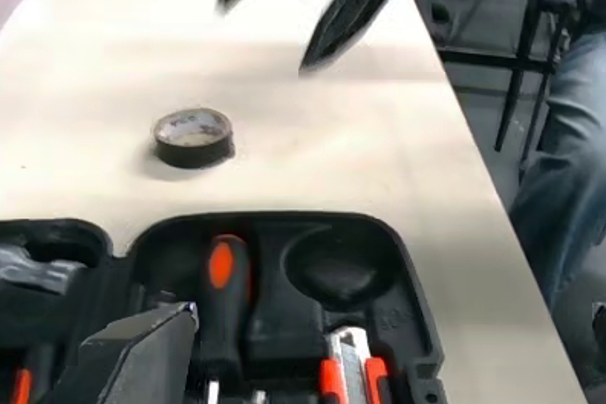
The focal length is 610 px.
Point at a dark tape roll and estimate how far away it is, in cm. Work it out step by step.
Location: (192, 138)
Opposite edges: (154, 143), (232, 133)
Apparent size = sqrt((232 - 154)**2 + (143 - 133)**2) = 79 px
Physical size ~ 5.0 cm
Depth = focal length * physical size / apparent size = 610 * 5.0 / 79 = 38.6 cm
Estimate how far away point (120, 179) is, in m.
0.370
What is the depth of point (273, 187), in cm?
37.8
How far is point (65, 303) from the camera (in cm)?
27.4
